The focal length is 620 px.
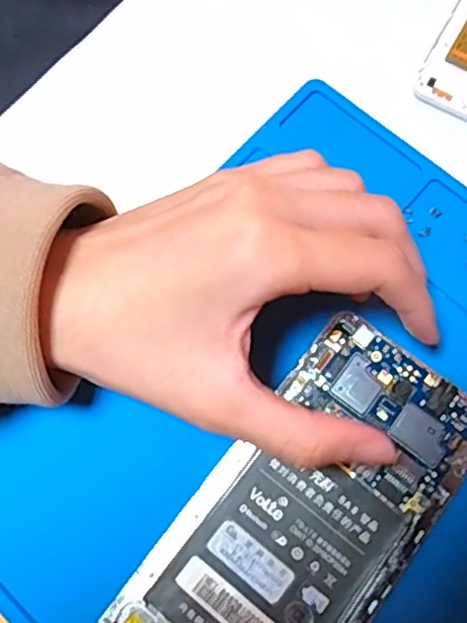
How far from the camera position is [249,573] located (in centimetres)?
20.9

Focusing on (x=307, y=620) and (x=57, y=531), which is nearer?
(x=307, y=620)

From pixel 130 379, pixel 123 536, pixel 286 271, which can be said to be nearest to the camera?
pixel 286 271

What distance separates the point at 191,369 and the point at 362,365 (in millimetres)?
69

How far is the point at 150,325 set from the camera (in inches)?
7.32

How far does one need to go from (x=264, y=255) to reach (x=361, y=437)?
6.2cm

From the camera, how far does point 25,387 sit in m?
0.200

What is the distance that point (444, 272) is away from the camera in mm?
235

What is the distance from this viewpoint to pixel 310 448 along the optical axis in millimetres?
180

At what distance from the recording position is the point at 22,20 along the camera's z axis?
0.288 m

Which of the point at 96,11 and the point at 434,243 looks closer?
the point at 434,243

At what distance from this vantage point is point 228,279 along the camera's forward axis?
173 mm

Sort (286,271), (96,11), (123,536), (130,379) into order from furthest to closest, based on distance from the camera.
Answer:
(96,11)
(123,536)
(130,379)
(286,271)

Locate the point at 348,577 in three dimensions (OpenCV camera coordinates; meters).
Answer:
(0.039, 0.089, 0.206)

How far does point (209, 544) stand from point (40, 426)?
0.075 meters

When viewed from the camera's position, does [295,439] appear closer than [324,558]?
Yes

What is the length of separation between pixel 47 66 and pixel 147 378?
16.5 centimetres

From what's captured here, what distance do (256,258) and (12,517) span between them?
13.6 centimetres

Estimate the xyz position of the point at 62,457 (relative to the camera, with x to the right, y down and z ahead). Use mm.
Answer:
(-61, 53, 231)

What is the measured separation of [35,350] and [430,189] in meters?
0.162

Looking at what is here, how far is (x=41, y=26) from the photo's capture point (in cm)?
28.5

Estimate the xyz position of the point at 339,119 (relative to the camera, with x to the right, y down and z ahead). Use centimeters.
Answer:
(4.5, -8.1, 25.6)

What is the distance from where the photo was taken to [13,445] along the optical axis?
9.20 inches
